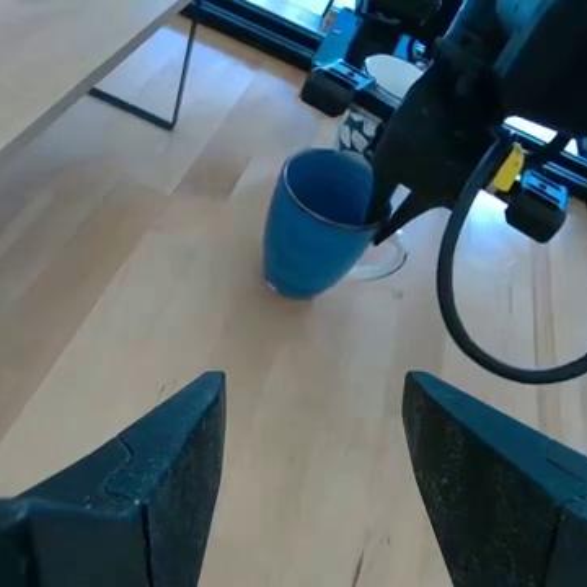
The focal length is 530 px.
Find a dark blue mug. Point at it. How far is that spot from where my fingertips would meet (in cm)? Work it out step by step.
Where the fingertips would meet: at (312, 391), depth: about 11.0 cm
Dark blue mug: at (318, 235), depth: about 38.6 cm
Forward = object depth - fingertip depth = 38.6 - 11.0 = 27.6 cm
Right of the fingertips: about 3.0 cm
Down from the fingertips: about -6.5 cm
Distance = sqrt(forward^2 + right^2 + down^2) = sqrt(27.6^2 + 3.0^2 + (-6.5)^2) = 28.5 cm
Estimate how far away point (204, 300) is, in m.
0.433
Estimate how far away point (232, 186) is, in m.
0.526
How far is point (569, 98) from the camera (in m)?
0.232
